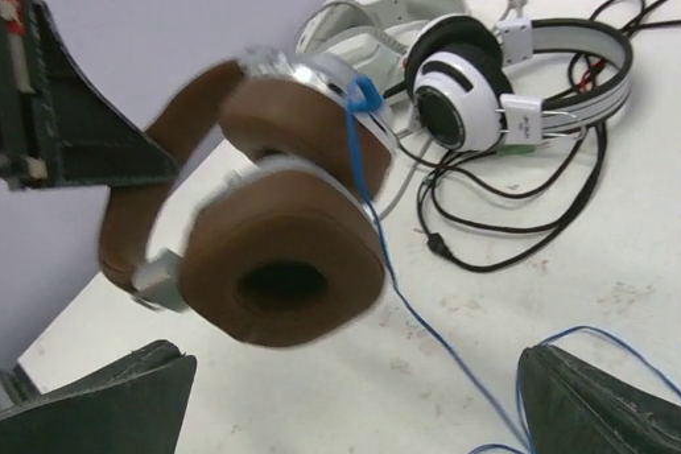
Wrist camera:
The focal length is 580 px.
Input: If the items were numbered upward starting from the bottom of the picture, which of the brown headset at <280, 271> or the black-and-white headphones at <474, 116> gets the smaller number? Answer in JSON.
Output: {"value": "the brown headset"}
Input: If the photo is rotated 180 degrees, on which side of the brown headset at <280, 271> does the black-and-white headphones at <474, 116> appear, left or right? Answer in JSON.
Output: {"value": "left"}
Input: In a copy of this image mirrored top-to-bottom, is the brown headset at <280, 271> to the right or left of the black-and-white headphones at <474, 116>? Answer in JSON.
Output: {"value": "left"}
